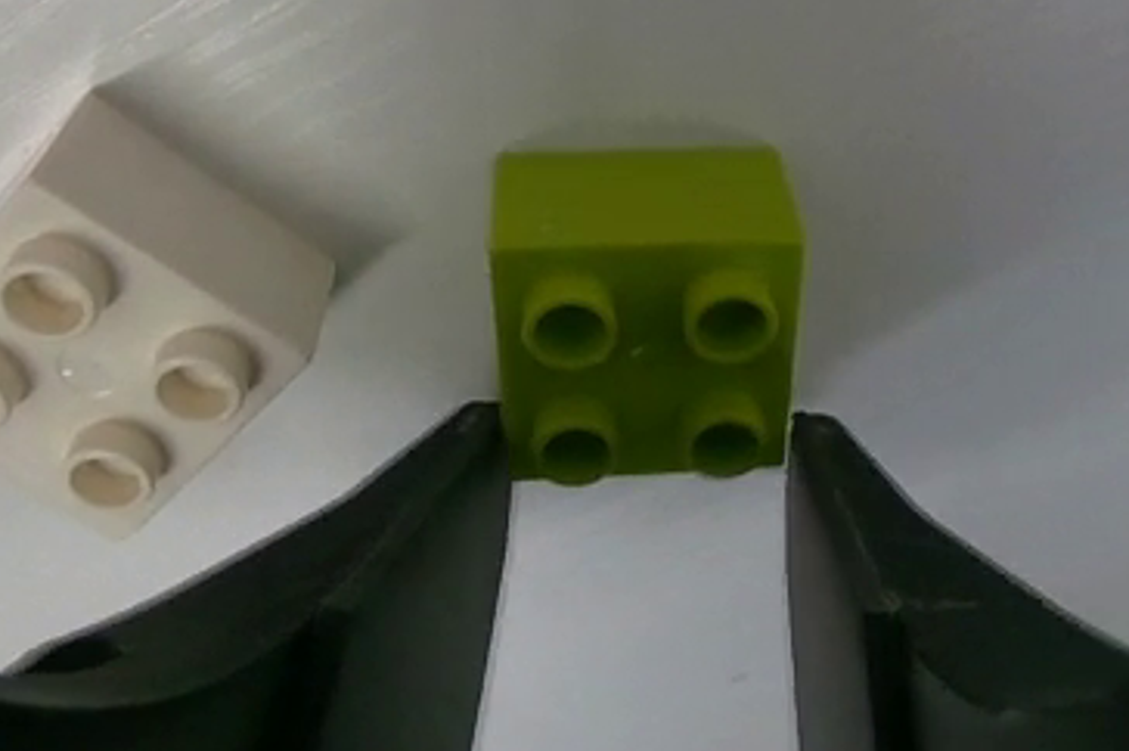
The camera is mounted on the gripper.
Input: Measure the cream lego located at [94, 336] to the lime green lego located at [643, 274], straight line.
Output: About 5.6 centimetres.
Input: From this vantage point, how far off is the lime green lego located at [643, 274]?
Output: Estimated at 12.5 centimetres.
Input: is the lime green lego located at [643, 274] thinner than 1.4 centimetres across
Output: nope
